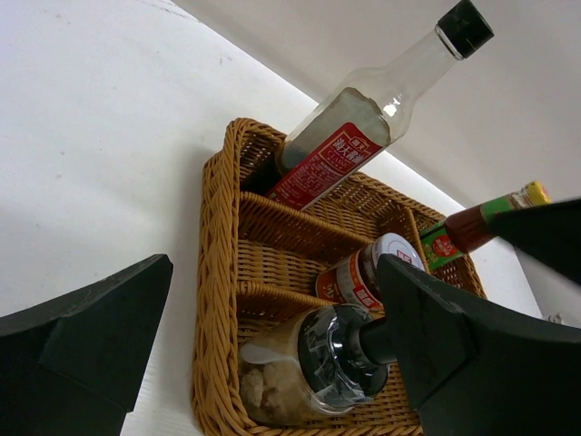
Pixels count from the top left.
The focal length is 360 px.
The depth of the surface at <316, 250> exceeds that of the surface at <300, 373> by 7.0 inches.
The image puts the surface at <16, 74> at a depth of 11.9 inches.
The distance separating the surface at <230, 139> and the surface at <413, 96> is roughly 6.3 inches.
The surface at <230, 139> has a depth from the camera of 12.9 inches.
